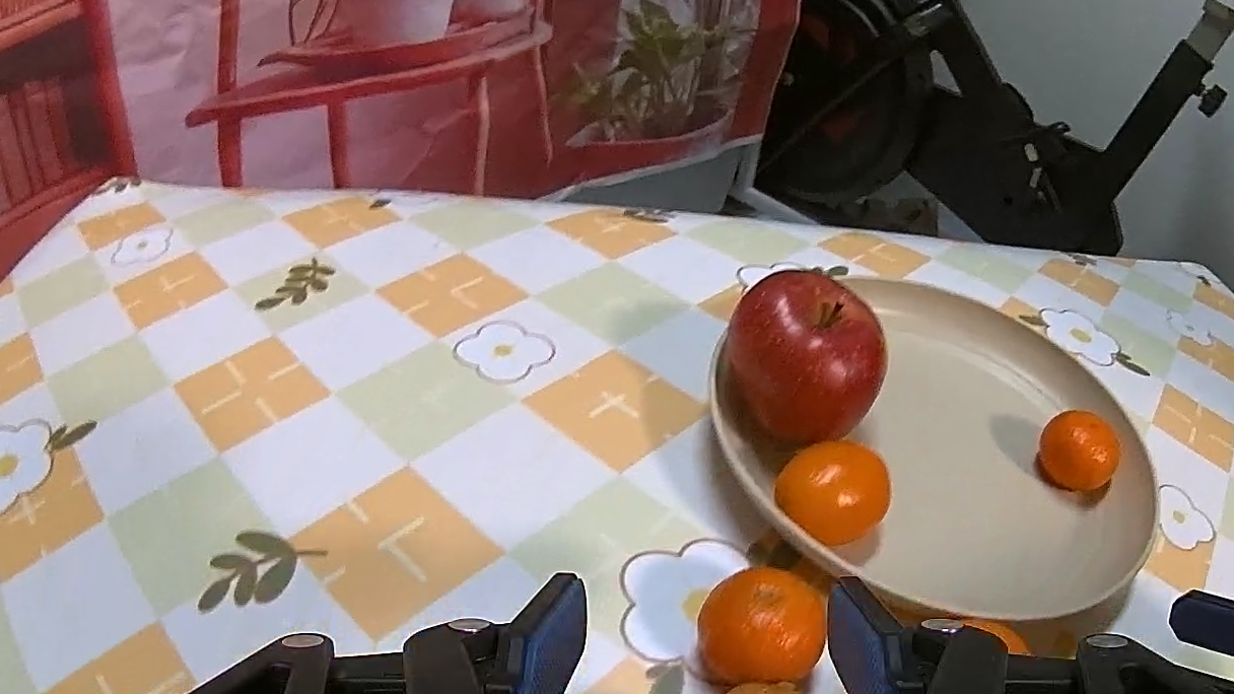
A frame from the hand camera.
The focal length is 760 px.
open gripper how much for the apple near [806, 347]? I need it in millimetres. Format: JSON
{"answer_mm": 62}
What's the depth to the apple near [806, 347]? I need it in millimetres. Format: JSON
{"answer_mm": 265}
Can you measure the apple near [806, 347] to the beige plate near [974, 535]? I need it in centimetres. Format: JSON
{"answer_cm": 10.0}
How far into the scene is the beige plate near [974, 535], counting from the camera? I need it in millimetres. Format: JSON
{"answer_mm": 281}
